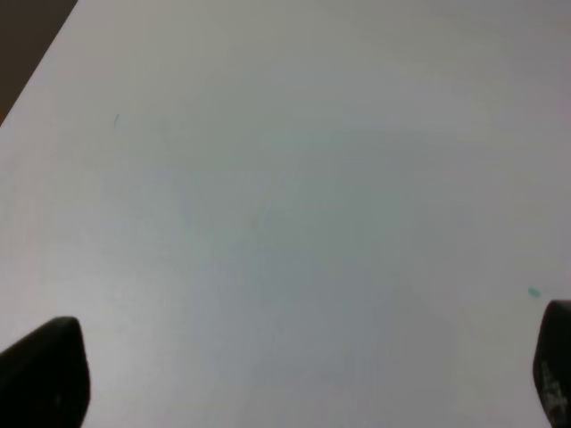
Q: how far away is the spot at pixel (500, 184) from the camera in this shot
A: 17.3 in
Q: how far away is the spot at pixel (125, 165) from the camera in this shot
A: 16.5 in
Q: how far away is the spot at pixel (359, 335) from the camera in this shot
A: 14.1 in
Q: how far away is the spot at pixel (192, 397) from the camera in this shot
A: 12.7 in
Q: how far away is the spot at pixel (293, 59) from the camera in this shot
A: 19.6 in
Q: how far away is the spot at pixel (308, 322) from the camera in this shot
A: 14.2 in
